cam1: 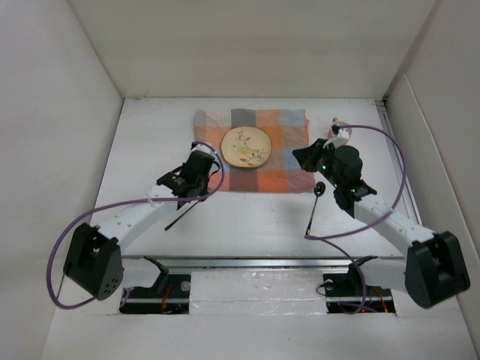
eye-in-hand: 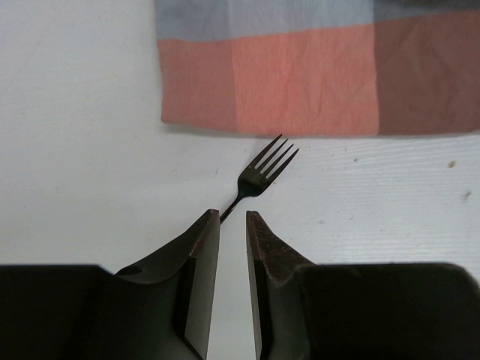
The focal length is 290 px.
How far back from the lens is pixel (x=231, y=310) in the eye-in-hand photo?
approx. 10 in
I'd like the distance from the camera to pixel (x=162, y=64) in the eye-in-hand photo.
approx. 9 in
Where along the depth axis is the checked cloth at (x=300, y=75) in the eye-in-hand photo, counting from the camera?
approx. 8 in
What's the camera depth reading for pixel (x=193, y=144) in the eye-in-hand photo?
approx. 9 in
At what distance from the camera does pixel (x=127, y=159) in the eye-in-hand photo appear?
approx. 10 in
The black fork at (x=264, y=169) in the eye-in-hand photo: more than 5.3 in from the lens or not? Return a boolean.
true
